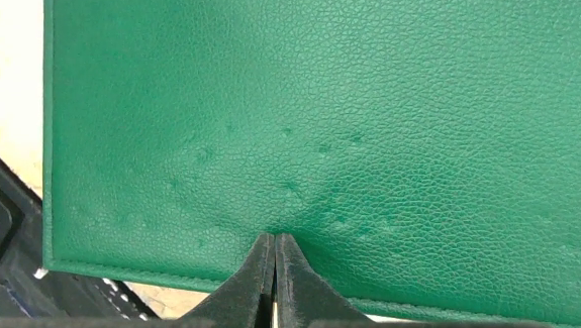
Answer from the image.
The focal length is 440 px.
the green lid @ [369, 90] camera range: 13.9 centimeters
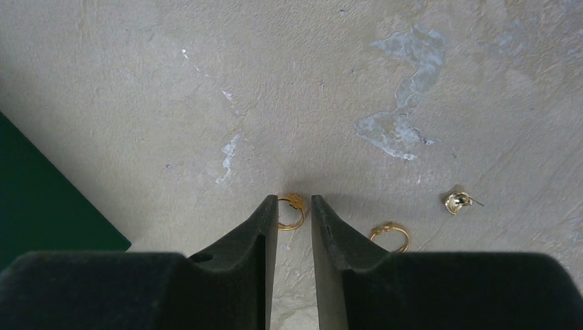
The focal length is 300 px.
the shiny earring @ [455, 201] camera range: 15.0 centimeters
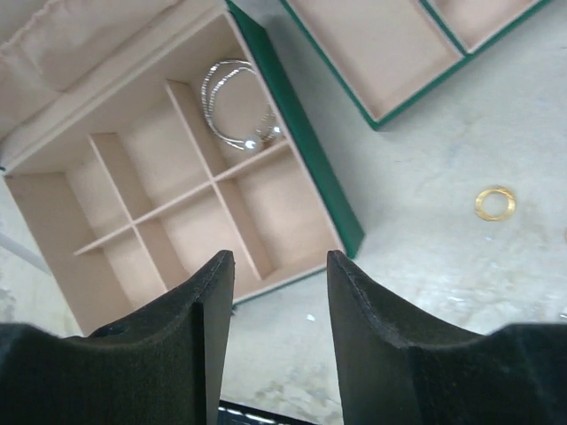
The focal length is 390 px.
point [547, 224] camera range: 24.9 centimeters
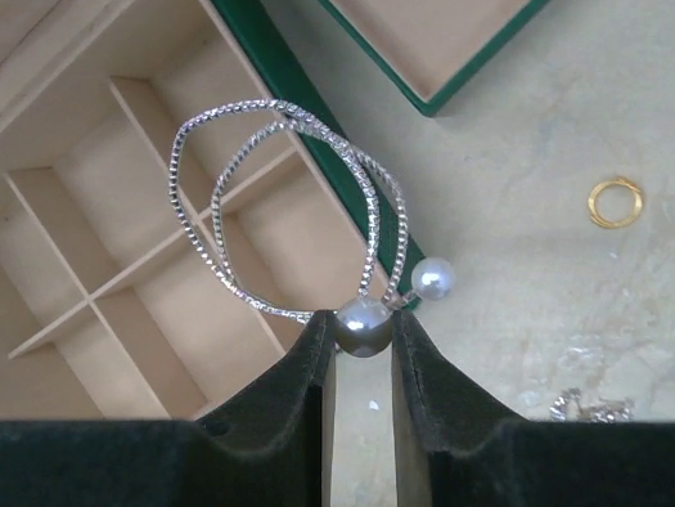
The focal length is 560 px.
point [247, 332] camera range: 30.8 centimeters
